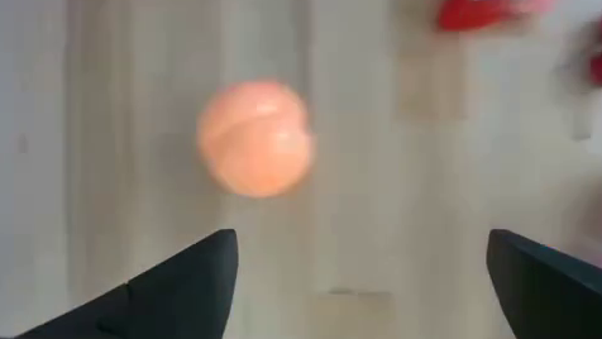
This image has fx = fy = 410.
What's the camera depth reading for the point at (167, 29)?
About 238 millimetres.

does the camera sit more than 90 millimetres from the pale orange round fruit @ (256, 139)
Yes.

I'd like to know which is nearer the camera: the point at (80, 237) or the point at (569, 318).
The point at (569, 318).

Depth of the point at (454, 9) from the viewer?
About 232 millimetres.

